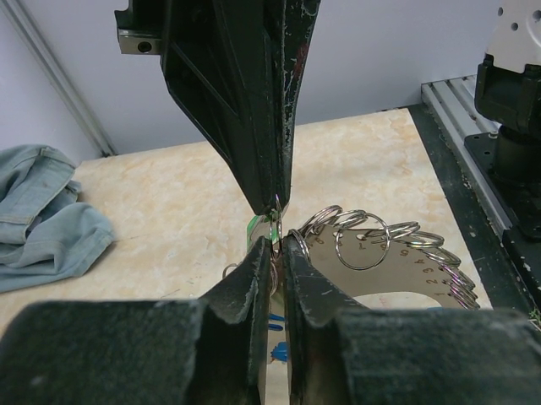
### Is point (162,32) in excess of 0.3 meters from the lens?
no

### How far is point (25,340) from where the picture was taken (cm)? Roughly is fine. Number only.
3

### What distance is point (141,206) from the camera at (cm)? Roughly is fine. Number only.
55

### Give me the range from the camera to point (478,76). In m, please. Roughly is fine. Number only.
0.33

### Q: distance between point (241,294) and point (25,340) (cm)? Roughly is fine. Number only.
6

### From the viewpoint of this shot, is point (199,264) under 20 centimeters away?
no

